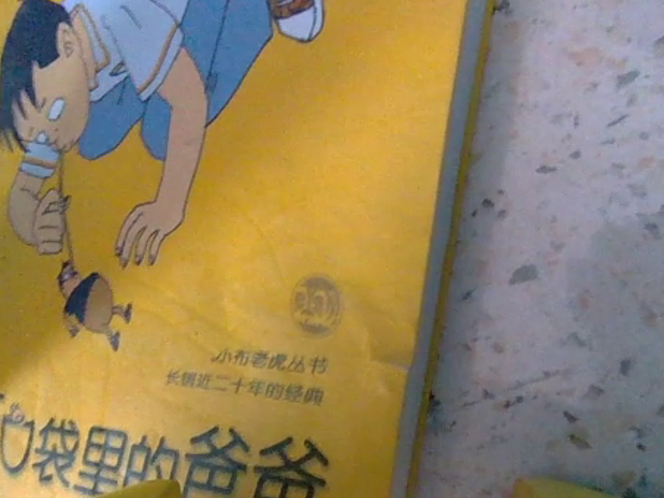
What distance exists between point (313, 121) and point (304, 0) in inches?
0.84

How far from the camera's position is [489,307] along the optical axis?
94 millimetres

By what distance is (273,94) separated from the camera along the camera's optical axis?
107 millimetres

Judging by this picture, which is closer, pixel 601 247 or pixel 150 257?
pixel 601 247

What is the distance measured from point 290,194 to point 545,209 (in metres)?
0.043

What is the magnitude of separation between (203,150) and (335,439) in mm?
60

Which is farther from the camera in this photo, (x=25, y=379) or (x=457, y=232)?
(x=25, y=379)

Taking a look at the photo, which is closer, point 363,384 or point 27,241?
point 363,384

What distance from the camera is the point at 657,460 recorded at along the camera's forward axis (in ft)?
0.266

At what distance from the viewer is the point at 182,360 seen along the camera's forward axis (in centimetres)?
11.3

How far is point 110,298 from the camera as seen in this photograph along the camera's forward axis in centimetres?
12.3

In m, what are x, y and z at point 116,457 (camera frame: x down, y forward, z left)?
(0.045, 0.120, 0.046)

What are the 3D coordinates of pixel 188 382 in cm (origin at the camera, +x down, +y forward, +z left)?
(2.6, 11.2, 2.8)

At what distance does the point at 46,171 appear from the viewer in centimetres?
13.5

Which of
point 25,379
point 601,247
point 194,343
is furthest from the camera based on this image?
point 25,379

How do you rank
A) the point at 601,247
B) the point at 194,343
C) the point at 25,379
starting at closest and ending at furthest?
the point at 601,247, the point at 194,343, the point at 25,379

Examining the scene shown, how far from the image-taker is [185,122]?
0.116m

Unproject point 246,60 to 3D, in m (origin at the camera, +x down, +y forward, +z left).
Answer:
(-0.035, 0.110, 0.016)

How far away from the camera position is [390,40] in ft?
0.322

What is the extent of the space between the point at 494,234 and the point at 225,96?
0.185ft

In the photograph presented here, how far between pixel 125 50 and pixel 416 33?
0.065m

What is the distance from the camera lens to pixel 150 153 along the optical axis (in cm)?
12.0

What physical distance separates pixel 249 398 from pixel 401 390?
0.096 ft
